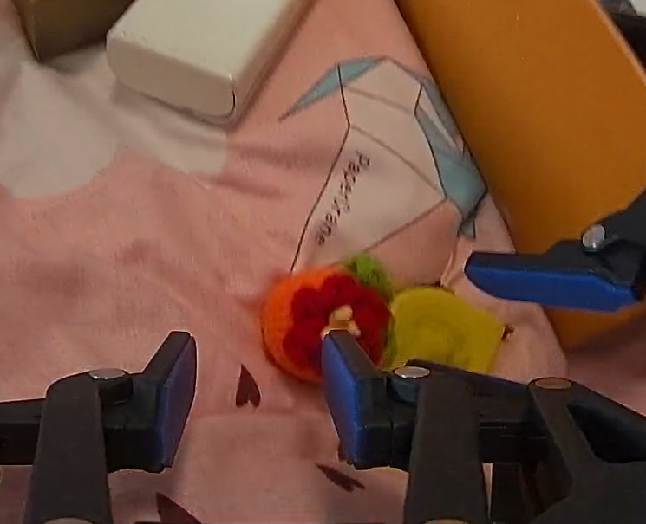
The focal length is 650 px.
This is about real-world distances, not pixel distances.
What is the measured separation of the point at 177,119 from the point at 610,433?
19.9 cm

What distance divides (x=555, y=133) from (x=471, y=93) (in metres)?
0.053

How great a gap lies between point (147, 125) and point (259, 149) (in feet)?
0.145

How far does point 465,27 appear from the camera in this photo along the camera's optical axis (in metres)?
0.252

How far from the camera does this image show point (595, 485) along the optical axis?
0.069 meters

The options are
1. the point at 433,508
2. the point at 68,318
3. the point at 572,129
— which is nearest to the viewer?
the point at 433,508

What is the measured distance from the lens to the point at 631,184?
0.627 ft

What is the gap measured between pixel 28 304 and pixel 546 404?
0.126m

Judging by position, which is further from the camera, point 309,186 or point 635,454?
point 309,186

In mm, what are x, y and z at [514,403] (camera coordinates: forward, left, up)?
(100, -31, -23)

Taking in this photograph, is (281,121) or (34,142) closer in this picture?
(34,142)

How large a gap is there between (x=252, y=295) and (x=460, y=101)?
0.128m

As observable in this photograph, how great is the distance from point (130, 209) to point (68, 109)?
0.152 feet

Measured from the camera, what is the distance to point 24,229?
0.167 metres

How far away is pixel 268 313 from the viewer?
0.683ft

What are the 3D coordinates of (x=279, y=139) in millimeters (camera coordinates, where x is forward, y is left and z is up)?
(251, 17, 48)

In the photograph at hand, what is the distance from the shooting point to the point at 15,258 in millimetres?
159

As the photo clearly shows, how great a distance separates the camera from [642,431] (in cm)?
8.2

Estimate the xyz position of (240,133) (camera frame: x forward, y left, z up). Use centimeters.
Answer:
(24.8, 3.2, 5.0)

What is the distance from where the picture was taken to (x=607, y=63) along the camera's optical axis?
18.7cm

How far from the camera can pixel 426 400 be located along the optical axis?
98mm

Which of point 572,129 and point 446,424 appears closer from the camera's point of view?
point 446,424

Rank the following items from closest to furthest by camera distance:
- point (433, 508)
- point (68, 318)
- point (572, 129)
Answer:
point (433, 508)
point (68, 318)
point (572, 129)
